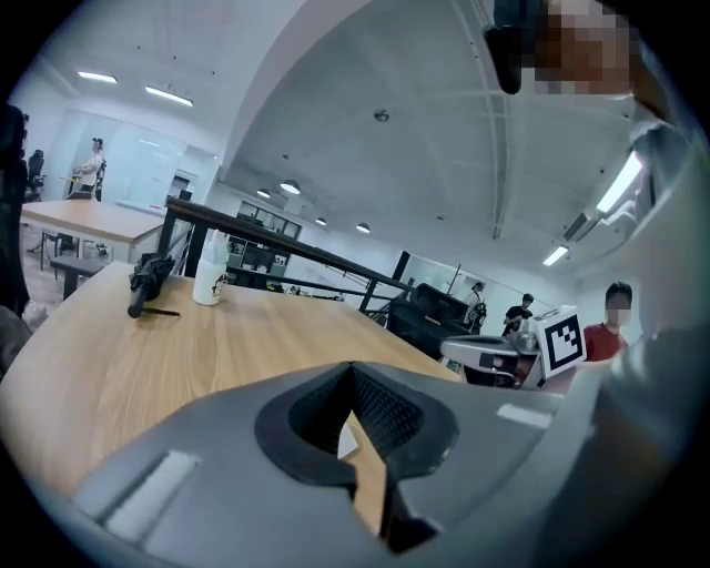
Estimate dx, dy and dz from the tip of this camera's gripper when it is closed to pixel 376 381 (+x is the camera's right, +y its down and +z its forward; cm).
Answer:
(0.7, 0.2, -2.9)

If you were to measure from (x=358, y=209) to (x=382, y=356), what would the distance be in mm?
6072

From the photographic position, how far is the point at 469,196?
3200mm

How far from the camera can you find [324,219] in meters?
6.48

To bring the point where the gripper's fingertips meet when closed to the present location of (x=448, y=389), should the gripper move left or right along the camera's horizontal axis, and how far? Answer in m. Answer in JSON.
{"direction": "right", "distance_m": 0.035}

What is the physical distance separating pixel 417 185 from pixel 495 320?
4.49m

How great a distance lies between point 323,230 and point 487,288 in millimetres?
6368

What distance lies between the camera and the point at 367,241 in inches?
255.17

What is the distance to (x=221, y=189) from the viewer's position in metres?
4.54

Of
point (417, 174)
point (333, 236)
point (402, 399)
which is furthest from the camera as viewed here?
point (333, 236)

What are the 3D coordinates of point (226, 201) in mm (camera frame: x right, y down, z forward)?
(-4352, -2739, 4826)

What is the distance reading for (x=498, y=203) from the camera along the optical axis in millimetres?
2767

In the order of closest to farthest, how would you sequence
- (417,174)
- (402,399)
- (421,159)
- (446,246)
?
(402,399) < (421,159) < (417,174) < (446,246)

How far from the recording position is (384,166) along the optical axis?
11.513ft

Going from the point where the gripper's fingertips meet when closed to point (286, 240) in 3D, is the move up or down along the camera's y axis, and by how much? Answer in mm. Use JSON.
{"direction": "up", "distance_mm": 262}

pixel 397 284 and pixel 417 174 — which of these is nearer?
pixel 397 284

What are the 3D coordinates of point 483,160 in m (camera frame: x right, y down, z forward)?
(2.357, -2.089, 2.100)

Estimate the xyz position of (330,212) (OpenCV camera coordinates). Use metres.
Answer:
(-0.784, -2.652, 6.405)

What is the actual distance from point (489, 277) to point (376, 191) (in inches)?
170.98

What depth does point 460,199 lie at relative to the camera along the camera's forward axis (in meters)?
3.45

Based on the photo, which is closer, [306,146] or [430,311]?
[430,311]

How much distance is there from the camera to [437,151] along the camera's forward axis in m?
2.46

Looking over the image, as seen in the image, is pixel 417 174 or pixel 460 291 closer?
pixel 417 174

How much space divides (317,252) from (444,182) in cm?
378.4

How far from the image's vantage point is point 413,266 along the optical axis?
5.94 metres

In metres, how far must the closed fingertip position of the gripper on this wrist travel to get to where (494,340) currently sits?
0.20

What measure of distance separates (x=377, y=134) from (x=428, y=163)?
1195mm
